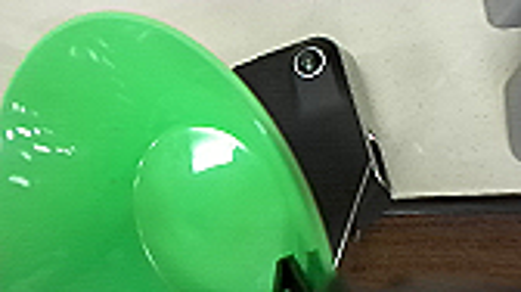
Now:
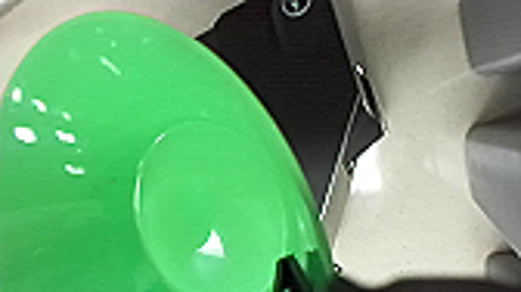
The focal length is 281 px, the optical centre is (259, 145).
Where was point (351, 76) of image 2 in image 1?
[364, 145]
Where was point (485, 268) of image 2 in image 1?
out of view
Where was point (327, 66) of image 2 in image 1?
[339, 131]
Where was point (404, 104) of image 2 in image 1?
[411, 171]
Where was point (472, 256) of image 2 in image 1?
out of view
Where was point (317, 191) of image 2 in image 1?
hidden
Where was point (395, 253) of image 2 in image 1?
out of view
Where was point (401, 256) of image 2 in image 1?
out of view
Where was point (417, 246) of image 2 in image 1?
out of view
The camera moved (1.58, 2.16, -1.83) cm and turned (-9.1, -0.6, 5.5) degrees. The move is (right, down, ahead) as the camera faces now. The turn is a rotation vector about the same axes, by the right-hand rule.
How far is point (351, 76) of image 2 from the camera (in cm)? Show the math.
Same point in image 1: (364, 145)
Lens distortion: small
With the camera's turn undone = (364, 145) rotated by (9.1, 0.6, -5.5) degrees = (366, 89)
Parallax in x = 366 - 351 = 15 px
Pixels from centre = 366 - 259 = 107 px
Depth = (focal length * move right - pixels from centre * move ahead) / parallax = (281 * 1.58 - 107 * (-1.83)) / 15 = (443.98 - (-195.81)) / 15 = 639.79 / 15 = 42.7 cm
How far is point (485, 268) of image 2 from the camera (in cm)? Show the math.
Same point in image 1: out of view, so can't triangulate
Depth: about 65.0 cm
